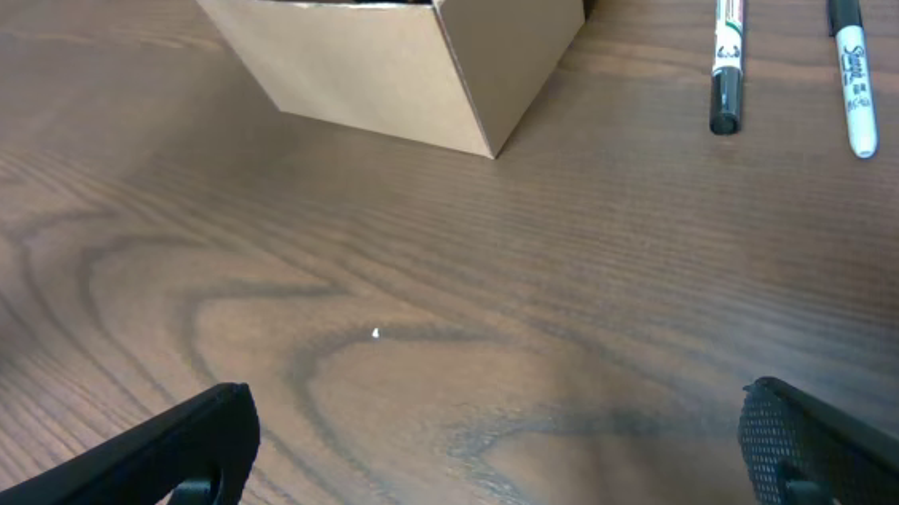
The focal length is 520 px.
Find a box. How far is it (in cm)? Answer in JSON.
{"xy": [424, 72], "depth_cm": 26.0}
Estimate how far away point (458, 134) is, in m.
0.29
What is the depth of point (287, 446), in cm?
22.7
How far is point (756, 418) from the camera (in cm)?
9.1
